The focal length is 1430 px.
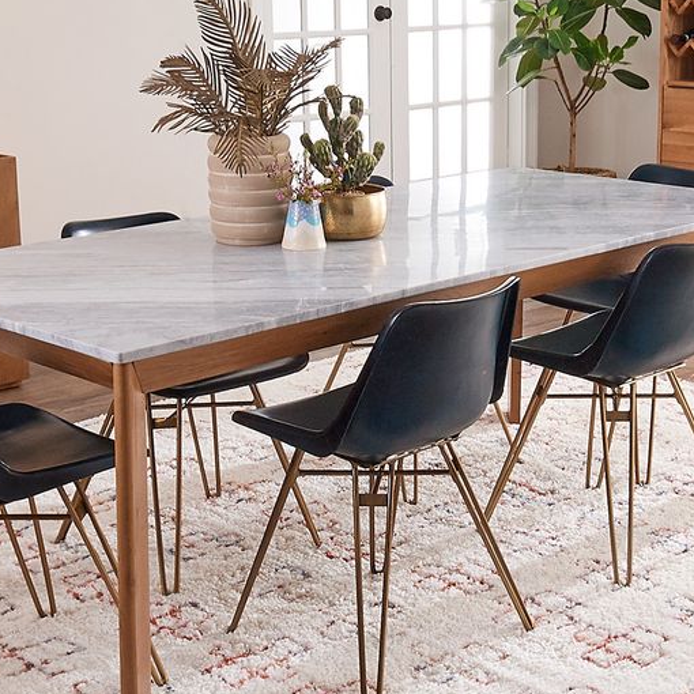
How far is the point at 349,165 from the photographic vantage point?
10.9 ft

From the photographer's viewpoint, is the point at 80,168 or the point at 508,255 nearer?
the point at 508,255

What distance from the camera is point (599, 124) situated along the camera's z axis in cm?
777

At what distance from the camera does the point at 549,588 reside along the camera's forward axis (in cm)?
339

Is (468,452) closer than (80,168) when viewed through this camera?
Yes

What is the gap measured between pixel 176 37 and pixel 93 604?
3.33 metres

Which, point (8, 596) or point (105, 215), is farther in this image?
point (105, 215)

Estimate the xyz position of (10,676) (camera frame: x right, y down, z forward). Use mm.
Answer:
(-705, 691, 2958)

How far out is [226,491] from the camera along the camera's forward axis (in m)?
4.04

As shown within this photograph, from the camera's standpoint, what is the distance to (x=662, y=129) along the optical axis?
6778 mm

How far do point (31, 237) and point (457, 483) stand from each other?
120 inches

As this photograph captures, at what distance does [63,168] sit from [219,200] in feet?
8.38

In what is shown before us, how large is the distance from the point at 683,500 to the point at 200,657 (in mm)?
1553

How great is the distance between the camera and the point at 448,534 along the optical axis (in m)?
3.72

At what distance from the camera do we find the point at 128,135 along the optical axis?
5.95m

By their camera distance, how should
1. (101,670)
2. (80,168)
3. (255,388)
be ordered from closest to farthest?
(101,670), (255,388), (80,168)

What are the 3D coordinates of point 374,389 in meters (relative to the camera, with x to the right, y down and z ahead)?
(0.05, 0.08, 2.79)

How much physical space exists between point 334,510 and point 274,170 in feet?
3.41

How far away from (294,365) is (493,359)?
751 millimetres

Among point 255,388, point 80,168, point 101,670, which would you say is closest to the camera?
point 101,670

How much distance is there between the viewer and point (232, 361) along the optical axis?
2686 millimetres

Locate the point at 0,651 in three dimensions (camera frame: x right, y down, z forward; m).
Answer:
(-0.75, 0.66, 3.08)

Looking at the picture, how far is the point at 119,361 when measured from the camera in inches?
96.1
